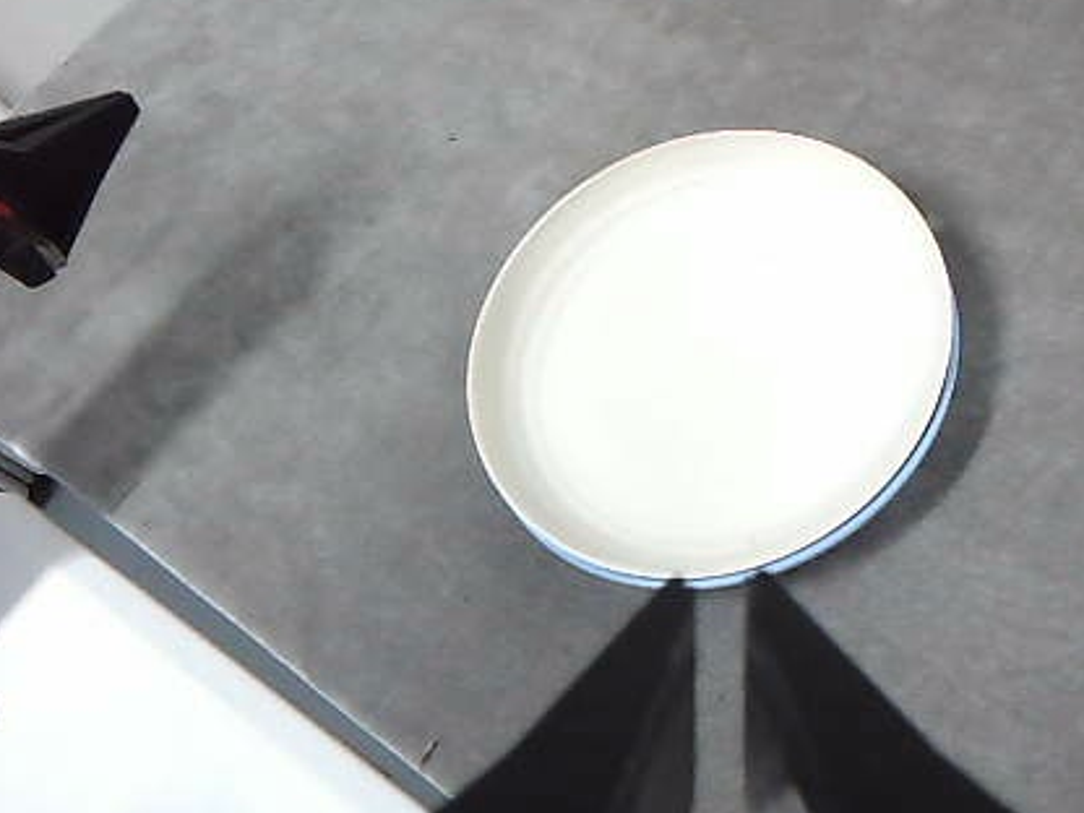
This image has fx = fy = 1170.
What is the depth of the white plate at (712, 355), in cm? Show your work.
Real size ~ 20.1 cm
Opposite edges: (488, 472), (936, 249)
Size in the image = sqrt((936 - 488)**2 + (472 - 249)**2) = 500 px
Distance from the camera = focal length * real size / size in the image = 1170 * 20.1 / 500 = 47.0 cm
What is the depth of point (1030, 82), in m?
0.534
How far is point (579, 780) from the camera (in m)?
0.082
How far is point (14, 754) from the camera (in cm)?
49.5
